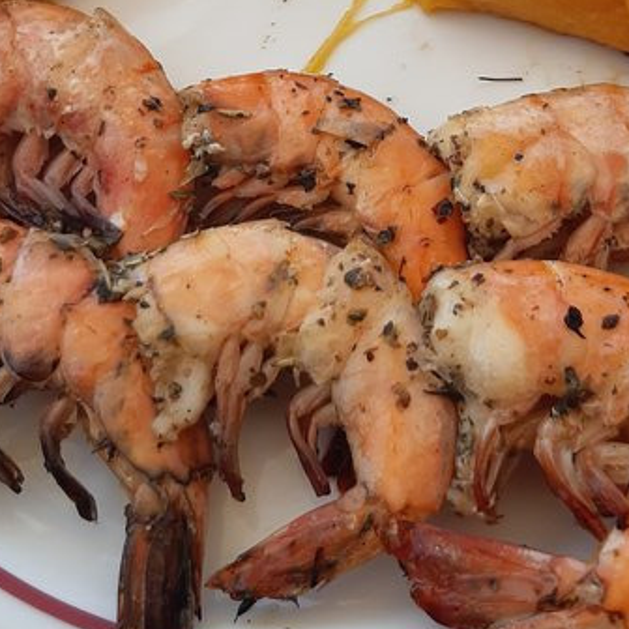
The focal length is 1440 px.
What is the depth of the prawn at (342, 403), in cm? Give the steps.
Opposite edges: (209, 228), (326, 584)
Physical size ≈ 6.0 cm
Apparent size = √((326 - 209)² + (584 - 228)²) = 375 px
Depth = focal length · physical size / apparent size = 1440 · 6.0 / 375 = 23.0 cm
